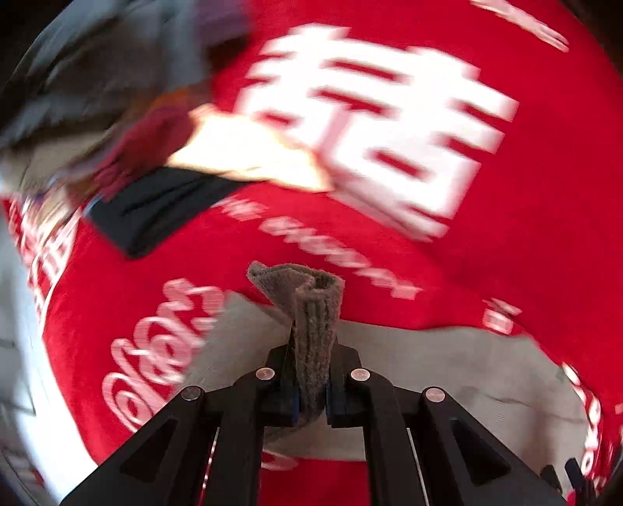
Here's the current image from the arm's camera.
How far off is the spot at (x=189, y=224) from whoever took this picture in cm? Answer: 25
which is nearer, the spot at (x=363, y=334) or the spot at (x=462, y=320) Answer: spot at (x=363, y=334)
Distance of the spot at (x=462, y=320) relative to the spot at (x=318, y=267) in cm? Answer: 19
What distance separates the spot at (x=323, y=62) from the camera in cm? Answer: 24
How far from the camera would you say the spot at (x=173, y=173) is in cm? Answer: 25
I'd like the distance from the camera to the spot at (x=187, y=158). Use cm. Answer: 26
